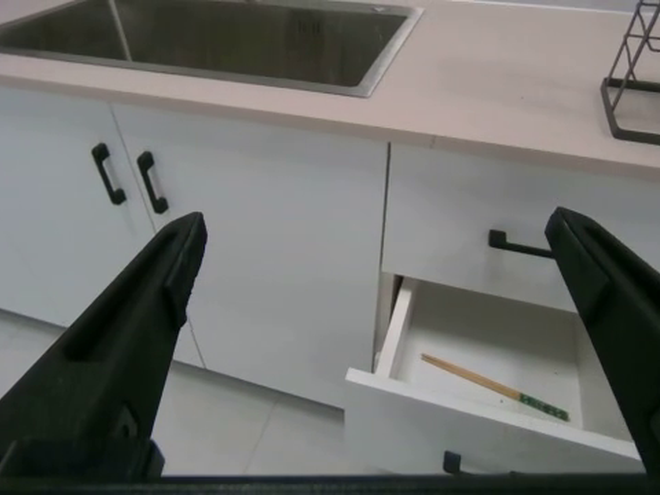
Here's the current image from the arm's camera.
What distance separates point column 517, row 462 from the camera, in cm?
52.3 centimetres
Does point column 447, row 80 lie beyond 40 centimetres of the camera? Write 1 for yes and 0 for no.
1
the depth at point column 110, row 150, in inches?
26.5 inches
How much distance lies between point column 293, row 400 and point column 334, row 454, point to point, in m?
0.154 metres
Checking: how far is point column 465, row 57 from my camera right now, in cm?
67.1 centimetres
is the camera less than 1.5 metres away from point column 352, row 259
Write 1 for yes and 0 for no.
1
